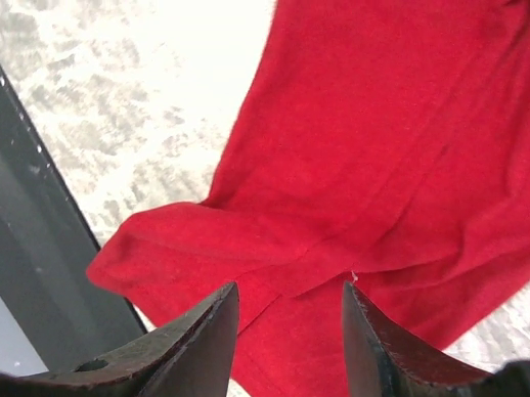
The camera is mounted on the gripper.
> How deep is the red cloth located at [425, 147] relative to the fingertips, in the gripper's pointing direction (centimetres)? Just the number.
12.2
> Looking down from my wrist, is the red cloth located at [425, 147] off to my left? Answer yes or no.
No
